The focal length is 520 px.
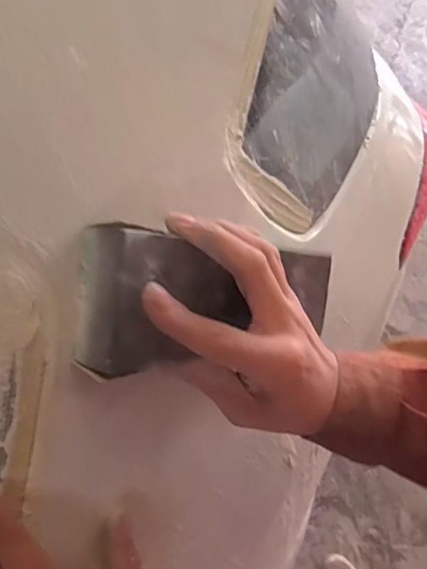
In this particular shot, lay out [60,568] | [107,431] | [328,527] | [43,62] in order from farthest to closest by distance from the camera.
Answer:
[328,527] > [107,431] > [60,568] > [43,62]

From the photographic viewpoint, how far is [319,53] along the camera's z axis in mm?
457

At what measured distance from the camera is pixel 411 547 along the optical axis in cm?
141.7

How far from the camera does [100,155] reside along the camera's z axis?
0.26 meters

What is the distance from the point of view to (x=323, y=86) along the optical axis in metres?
0.47

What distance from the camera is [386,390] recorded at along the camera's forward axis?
0.33 metres

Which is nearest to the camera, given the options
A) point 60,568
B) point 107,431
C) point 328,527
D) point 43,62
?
point 43,62

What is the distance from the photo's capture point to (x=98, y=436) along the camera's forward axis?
29.6cm

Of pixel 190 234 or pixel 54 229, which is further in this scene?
pixel 190 234

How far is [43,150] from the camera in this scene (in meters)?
0.24

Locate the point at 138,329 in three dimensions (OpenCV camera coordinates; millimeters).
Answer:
(-37, 22, 258)

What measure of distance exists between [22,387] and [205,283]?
0.11 metres

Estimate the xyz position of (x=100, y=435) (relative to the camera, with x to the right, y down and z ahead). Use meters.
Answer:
(-0.065, 0.088, 0.298)

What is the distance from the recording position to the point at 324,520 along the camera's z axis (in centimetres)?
145.8

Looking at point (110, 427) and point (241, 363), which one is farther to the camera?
point (110, 427)

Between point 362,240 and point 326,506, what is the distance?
44.55 inches

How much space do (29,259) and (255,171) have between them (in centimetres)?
20.3

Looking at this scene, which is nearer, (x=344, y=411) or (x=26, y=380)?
(x=26, y=380)

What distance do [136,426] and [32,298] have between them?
12.0 centimetres

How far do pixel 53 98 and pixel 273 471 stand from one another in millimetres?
347

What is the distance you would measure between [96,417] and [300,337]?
124 mm

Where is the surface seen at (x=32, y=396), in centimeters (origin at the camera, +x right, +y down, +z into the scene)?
(-8.9, 5.5, 25.1)

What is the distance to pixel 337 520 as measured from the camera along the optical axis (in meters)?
1.46
